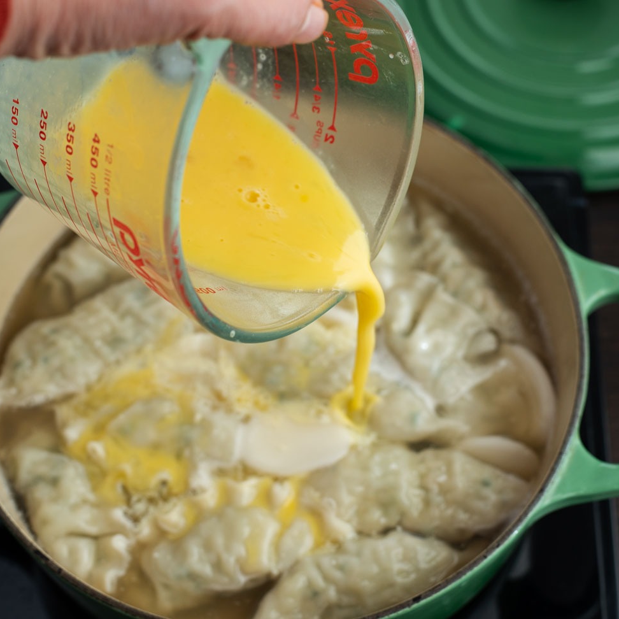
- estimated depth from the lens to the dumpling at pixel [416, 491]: 19.1 in
